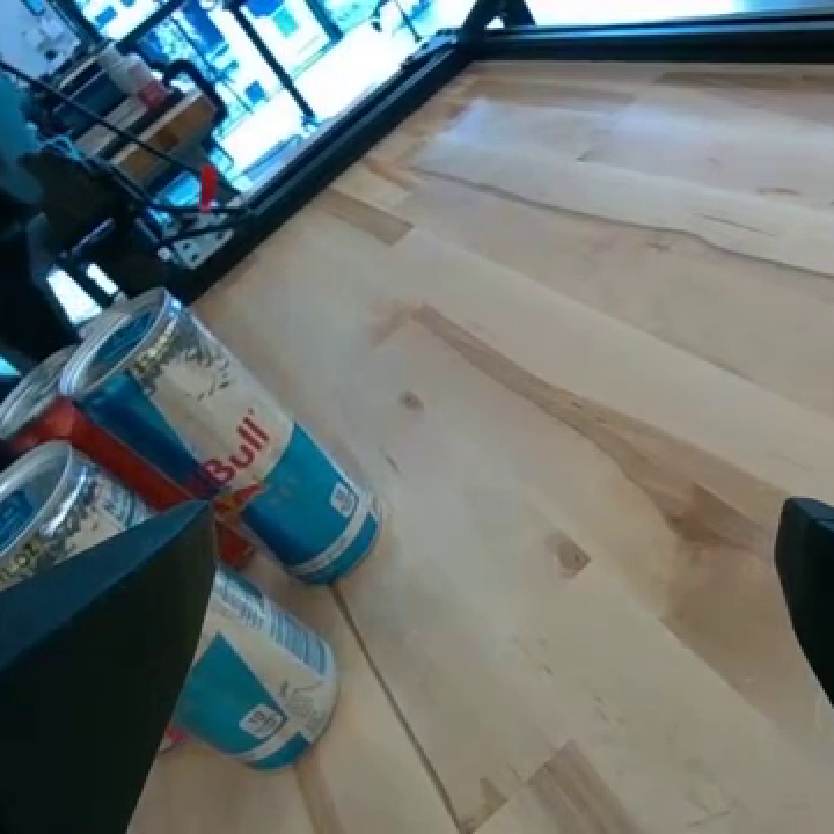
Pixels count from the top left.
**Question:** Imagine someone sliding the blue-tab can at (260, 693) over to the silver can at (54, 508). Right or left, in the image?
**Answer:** left

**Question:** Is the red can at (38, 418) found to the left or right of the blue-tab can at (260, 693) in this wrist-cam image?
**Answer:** left

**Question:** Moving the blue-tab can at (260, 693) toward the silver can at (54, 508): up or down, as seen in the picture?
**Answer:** up

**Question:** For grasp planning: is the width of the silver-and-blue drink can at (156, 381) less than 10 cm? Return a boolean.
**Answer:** true

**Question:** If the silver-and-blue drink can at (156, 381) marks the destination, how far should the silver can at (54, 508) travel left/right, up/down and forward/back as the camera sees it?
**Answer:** right: 1.1 cm, up: 3.8 cm and forward: 4.7 cm

